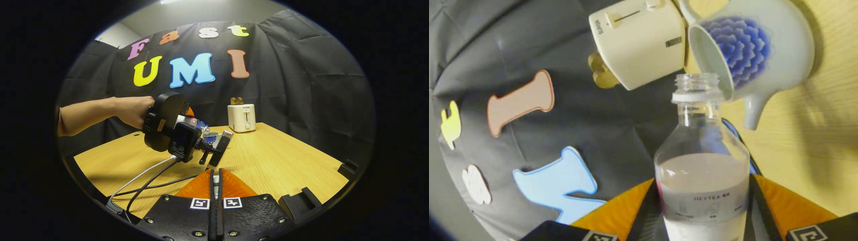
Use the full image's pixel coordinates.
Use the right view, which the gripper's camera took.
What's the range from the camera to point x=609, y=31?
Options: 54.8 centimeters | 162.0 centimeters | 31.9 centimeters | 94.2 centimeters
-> 31.9 centimeters
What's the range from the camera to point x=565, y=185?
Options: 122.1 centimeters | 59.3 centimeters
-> 59.3 centimeters
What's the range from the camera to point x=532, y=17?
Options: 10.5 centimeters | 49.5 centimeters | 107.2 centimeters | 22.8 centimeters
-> 49.5 centimeters
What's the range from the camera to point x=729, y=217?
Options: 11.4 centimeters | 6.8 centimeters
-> 11.4 centimeters
